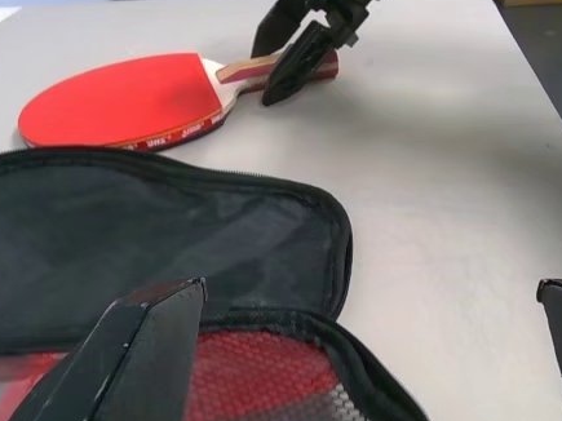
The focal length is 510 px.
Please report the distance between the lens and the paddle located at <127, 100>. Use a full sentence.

The paddle located at <127, 100> has a depth from the camera of 41.5 centimeters.

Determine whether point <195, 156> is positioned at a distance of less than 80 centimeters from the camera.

Yes.

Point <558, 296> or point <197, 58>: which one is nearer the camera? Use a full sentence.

Of point <558, 296> and point <197, 58>, the shallower in depth is point <558, 296>.

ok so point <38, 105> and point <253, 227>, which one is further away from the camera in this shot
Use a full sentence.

Between point <38, 105> and point <253, 227>, the object deeper in the scene is point <38, 105>.

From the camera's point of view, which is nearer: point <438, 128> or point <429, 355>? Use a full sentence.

From the camera's viewpoint, the closer of point <438, 128> and point <429, 355> is point <429, 355>.

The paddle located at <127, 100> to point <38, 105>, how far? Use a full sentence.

In the real scene, the paddle located at <127, 100> and point <38, 105> are separated by 7.5 centimeters, point to point.

